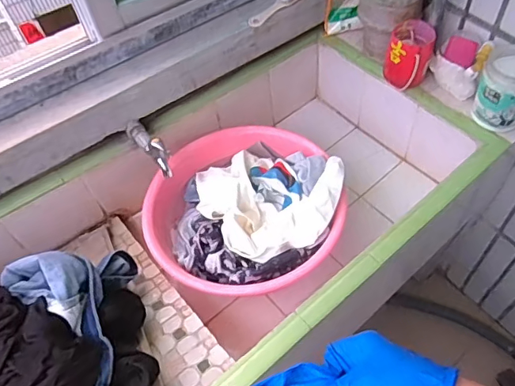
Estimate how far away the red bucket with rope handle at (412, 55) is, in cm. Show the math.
Endpoints: (421, 19), (397, 89)
True span ≈ 16.1 cm
Apparent span = √((421 − 397)² + (89 − 19)²) = 74 px
Focal length ≈ 460 px
Distance from the camera = focal length × true span / apparent span = 460 × 16.1 / 74 = 100.1 cm
